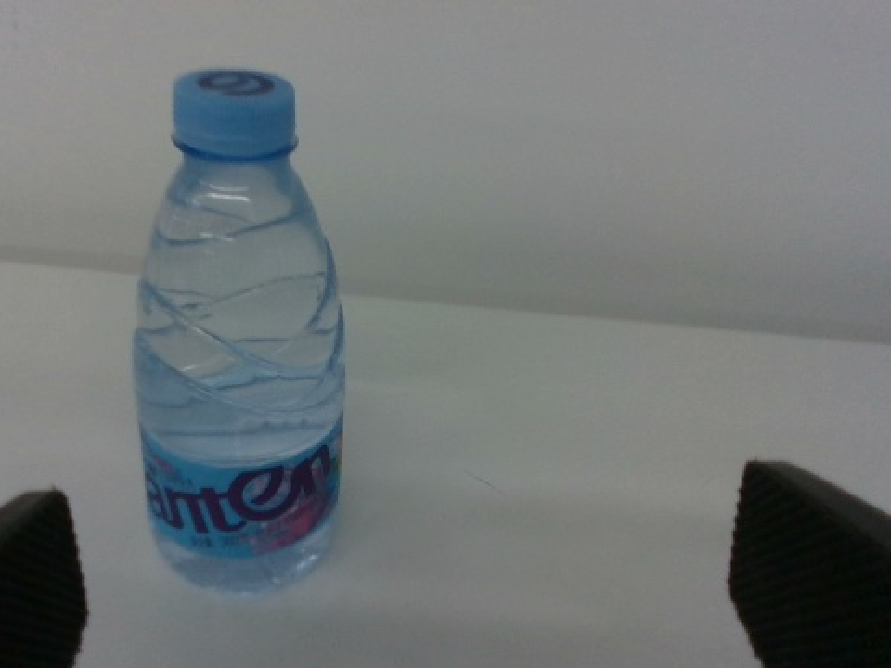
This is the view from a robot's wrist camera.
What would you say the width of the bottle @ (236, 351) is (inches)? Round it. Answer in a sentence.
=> The true width of the bottle @ (236, 351) is 2 in.
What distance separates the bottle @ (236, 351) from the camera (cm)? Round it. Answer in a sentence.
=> From the lens, the bottle @ (236, 351) is about 22 cm away.
